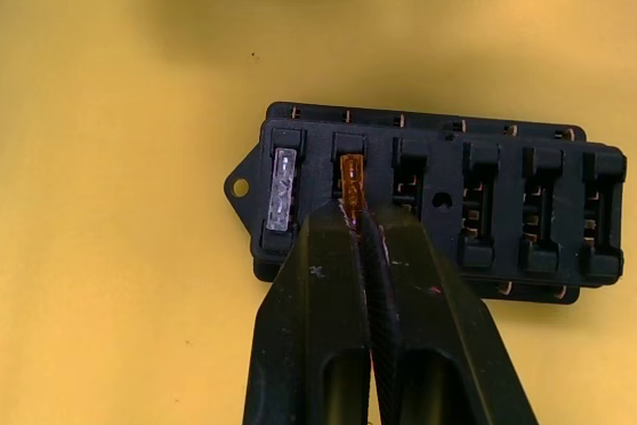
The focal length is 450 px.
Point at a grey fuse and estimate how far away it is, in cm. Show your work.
Pixel: (282, 189)
Edge pixels: (276, 231), (287, 148)
Size in the image = √((287 − 276)² + (231 − 148)²) = 84 px
Real size ≈ 1.9 cm
Depth = focal length × real size / size in the image = 450 × 1.9 / 84 = 10.2 cm
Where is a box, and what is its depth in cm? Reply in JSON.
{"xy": [438, 200], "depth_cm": 10.7}
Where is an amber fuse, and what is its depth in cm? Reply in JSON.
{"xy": [351, 179], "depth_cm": 10.1}
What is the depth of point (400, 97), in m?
0.14
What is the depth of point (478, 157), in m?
0.10
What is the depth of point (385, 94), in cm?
13.9
